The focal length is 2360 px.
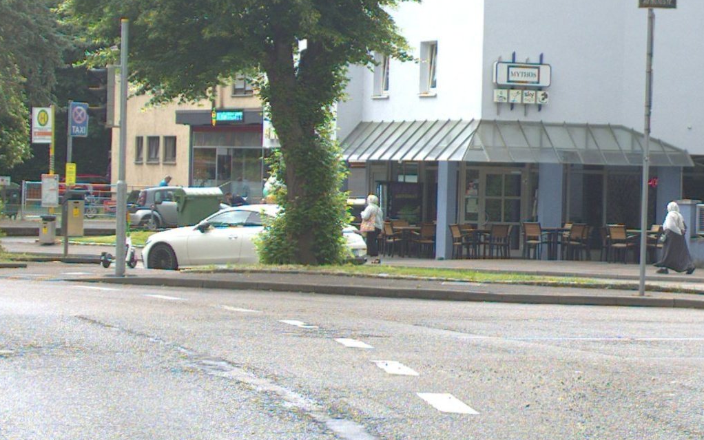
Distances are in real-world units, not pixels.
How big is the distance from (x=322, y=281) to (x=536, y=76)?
923 inches

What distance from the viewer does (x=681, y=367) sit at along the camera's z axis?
20.3 metres

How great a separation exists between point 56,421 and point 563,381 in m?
5.08

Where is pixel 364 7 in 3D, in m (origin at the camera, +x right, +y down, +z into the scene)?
(0.21, -3.50, 39.05)

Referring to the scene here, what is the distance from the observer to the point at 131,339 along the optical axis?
21.6 m

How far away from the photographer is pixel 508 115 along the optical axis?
185 feet

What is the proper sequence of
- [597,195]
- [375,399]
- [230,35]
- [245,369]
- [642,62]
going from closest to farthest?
[375,399], [245,369], [230,35], [642,62], [597,195]

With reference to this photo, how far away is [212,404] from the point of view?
51.8 ft

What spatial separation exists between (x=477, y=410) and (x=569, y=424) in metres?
0.79

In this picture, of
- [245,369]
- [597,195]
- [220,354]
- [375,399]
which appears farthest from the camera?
[597,195]

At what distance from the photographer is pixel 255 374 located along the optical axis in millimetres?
18238

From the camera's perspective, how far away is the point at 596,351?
73.2ft

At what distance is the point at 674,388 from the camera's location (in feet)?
59.3

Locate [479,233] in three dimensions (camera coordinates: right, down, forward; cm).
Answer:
(310, 33, 5760)

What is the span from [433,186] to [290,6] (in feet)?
83.8

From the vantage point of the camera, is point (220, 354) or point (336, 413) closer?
point (336, 413)

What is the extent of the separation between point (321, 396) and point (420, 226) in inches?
1724

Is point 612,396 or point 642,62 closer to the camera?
point 612,396

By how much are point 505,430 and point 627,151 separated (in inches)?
1716

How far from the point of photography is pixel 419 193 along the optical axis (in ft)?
207

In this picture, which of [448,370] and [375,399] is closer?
[375,399]

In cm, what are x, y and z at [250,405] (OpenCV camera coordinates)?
(-68, 123, 1578)

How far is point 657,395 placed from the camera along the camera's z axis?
17408 millimetres
